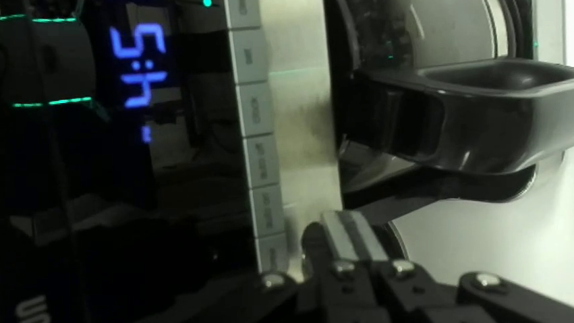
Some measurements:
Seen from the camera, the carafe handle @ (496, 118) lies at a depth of 8 inches.
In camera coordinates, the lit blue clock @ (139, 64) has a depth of 6 inches.
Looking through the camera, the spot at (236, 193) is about 6 inches away.
